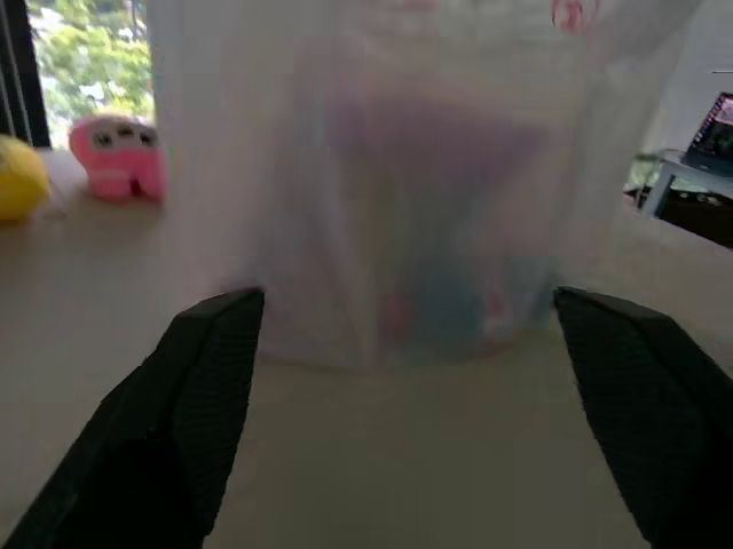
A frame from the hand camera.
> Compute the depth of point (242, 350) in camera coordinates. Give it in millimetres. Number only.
84
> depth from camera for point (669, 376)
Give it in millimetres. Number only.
66
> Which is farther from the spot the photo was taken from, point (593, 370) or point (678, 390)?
point (593, 370)
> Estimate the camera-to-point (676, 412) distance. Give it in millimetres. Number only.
65
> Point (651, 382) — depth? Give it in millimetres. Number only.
70
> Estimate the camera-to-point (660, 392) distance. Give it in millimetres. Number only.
68
